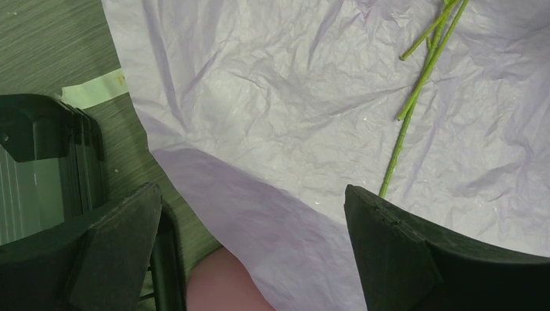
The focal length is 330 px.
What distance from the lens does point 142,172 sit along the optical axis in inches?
12.84

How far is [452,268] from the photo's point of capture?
70 mm

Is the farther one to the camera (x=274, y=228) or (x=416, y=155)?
(x=416, y=155)

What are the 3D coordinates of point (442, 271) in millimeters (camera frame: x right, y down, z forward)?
(36, 25, 74)

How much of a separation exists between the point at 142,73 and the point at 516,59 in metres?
0.401

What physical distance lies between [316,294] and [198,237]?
0.129 m

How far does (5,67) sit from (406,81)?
0.413 meters

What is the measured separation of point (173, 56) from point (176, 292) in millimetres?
217

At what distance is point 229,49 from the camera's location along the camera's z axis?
0.314 m

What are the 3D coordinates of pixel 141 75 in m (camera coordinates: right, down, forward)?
(-0.114, -0.069, 0.279)

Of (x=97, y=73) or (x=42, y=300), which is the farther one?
(x=97, y=73)

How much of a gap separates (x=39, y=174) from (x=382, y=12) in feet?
1.155

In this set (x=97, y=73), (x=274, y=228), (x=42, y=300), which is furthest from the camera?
(x=97, y=73)

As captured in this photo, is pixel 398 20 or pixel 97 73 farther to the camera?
pixel 398 20

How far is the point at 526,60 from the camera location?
386 millimetres

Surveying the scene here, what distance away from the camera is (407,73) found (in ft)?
1.203

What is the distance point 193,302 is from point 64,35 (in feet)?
0.938

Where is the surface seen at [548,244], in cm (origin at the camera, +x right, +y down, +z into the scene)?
(29.3, 9.5, 37.4)

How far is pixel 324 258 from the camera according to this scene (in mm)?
312

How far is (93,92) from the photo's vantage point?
0.322 meters

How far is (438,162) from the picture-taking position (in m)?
0.369

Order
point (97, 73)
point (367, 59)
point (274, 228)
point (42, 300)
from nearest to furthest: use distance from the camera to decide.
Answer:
1. point (42, 300)
2. point (274, 228)
3. point (97, 73)
4. point (367, 59)

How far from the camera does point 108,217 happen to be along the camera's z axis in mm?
97
